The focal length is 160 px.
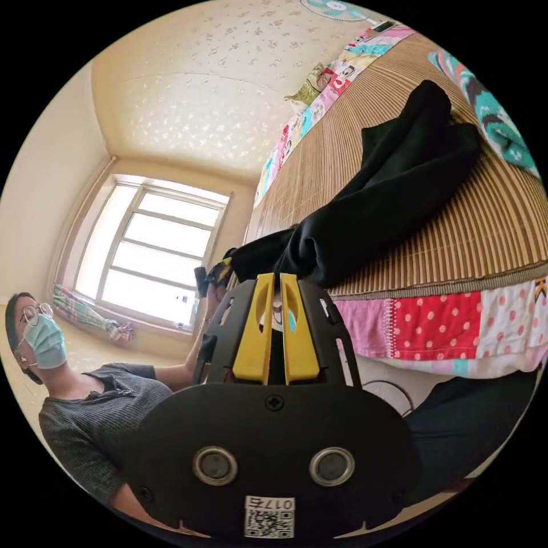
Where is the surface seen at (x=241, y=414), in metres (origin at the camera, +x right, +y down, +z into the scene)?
(-0.010, 0.044, 0.040)

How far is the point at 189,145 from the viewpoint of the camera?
1588 millimetres

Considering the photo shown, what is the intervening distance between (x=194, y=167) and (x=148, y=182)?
2.701 ft

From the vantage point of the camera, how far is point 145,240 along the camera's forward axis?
74.66 inches

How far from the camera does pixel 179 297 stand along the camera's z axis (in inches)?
76.16

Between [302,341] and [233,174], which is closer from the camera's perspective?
[302,341]

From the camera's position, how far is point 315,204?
49.0 cm

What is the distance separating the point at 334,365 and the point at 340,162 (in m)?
0.547

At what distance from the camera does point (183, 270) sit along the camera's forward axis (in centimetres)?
204.2

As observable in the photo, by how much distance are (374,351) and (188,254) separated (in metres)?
2.352

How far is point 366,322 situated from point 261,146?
2198 millimetres

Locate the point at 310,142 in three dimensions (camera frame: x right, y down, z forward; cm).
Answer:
(20.0, -70.5, 63.9)

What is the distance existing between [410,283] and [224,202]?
101.86 inches

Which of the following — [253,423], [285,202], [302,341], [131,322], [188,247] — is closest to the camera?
[253,423]

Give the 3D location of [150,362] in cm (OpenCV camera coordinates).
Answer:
(-147.3, 101.7, 146.2)

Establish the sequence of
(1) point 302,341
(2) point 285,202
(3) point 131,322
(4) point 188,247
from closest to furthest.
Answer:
(1) point 302,341 < (2) point 285,202 < (3) point 131,322 < (4) point 188,247

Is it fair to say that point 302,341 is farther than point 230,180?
No

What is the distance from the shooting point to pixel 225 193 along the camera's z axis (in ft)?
7.098

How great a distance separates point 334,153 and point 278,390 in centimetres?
64.1

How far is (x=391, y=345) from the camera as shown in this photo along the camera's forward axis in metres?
0.180

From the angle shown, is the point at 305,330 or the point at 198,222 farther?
the point at 198,222

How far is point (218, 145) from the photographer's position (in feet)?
5.294

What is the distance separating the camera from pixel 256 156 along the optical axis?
175.1 centimetres
